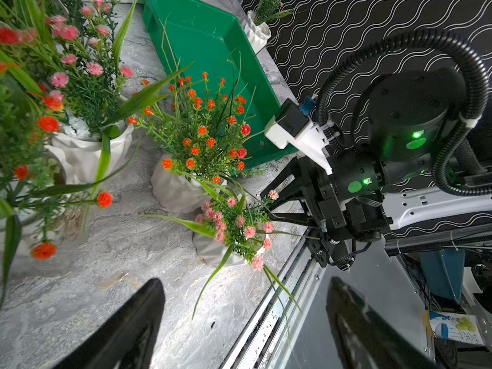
[INFO] lateral move to align with the orange-flowered potted gypsophila at pixel 203,135: Left by 43 millimeters
[INFO] the orange-flowered potted gypsophila at pixel 203,135 forward distance from tips along the approach axis: 135 millimeters
[INFO] Wrist image vertical direction from the tool axis for the orange-flowered potted gypsophila at pixel 203,135: Up
